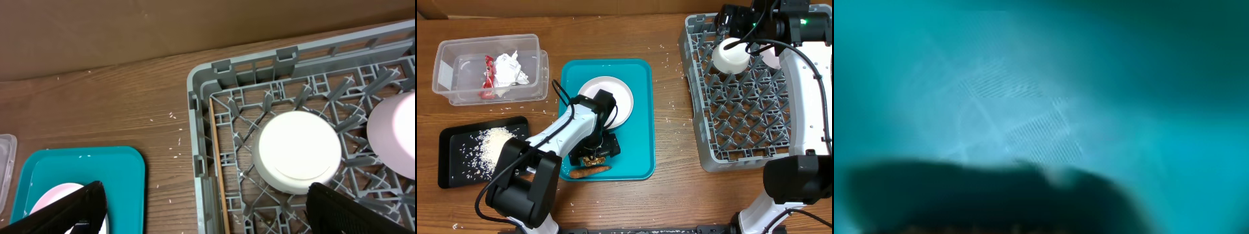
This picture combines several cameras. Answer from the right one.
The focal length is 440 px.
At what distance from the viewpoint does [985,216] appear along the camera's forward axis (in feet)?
0.319

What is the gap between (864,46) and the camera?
0.077 metres

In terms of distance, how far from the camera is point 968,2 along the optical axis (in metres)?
0.073

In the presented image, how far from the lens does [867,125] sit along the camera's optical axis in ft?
0.281

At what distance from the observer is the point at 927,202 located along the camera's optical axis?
9.6cm

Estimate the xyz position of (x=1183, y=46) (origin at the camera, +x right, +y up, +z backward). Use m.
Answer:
(0.023, 0.011, -0.075)

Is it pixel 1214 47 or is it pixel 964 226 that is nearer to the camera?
pixel 1214 47

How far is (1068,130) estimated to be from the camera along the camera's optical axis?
0.277 feet

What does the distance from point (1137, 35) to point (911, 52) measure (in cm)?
3.8

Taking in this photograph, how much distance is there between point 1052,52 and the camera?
7.7 cm

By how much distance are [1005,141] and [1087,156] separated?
0.054 feet

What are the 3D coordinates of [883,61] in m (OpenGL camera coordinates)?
(-0.029, 0.010, -0.078)

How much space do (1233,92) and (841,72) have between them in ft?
0.229

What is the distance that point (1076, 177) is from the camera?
0.296ft

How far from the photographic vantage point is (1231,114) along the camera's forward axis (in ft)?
0.266

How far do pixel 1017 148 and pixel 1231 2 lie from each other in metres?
0.044

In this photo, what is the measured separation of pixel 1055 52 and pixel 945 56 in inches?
0.75

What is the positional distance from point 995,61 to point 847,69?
0.090 ft

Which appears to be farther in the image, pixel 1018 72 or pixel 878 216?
pixel 878 216

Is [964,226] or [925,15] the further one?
[964,226]

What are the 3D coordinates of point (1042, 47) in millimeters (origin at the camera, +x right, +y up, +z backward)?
(0, 11, -76)
